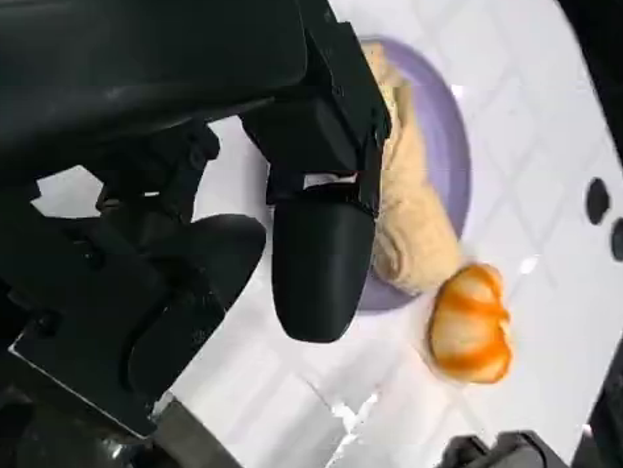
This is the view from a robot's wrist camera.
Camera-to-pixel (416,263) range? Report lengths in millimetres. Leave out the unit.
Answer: 342
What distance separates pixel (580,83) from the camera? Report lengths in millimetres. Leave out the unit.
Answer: 554
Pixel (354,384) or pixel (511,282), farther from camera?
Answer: pixel (511,282)
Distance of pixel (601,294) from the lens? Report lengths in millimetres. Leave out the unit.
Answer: 600
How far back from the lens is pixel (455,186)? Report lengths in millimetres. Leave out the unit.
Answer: 409
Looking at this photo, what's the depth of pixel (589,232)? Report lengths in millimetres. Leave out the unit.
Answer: 578
